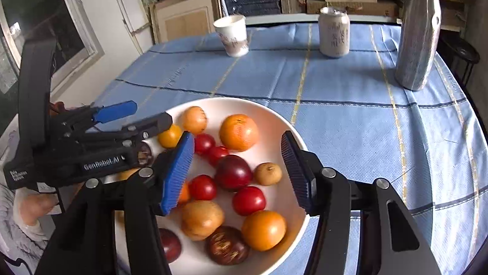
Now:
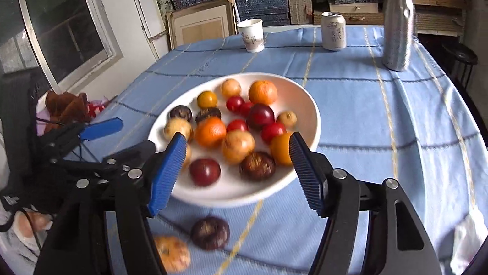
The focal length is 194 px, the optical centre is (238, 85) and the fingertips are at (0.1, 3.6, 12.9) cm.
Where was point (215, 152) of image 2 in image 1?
[172, 221]
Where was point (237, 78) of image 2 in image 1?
[207, 103]
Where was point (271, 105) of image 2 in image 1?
[248, 152]
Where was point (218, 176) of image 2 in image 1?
[179, 253]
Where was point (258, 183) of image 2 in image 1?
[227, 264]
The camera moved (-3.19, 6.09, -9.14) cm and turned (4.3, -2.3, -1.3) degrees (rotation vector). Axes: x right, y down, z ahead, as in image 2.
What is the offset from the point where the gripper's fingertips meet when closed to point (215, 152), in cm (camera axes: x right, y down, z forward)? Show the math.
In image 1: (172, 221)
Lens distortion: too large to triangulate
Depth ~ 26.3 cm
Right of the camera ~ -3.4 cm
Down from the camera ~ 9.5 cm
Offset = (right, down, depth) - fingertips = (-3.4, 9.5, 26.3) - (0.1, 3.6, 12.9) = (-3.5, 5.9, 13.4) cm
Is that point where the fingertips would close? no
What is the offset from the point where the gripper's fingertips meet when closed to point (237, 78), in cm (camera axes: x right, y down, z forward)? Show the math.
In image 1: (207, 103)
Lens distortion: small
With the camera's turn undone = (207, 103) rotated by (-4.3, 2.3, 1.3) degrees = (214, 117)
Shift in y = 117 - 78 = 39 px
Pixels from centre = 117 - 85 = 32 px
Depth = (focal length * move down - pixels from centre * move ahead) / shift = (194 * 6.09 - 32 * (-9.14)) / 39 = (1181.46 - (-292.48)) / 39 = 1473.94 / 39 = 37.8 cm
Right of the camera = (x - centre x) * depth / focal length = (237 - 238) * 37.8 / 194 = -0.2 cm
Down from the camera = (y - centre y) * depth / focal length = (78 - 85) * 37.8 / 194 = -1.4 cm
Offset = (right, down, depth) - fingertips = (-0.2, -1.4, 37.8) - (0.1, 3.6, 12.9) = (-0.3, -5.0, 24.9) cm
Is that point where the fingertips would close? no
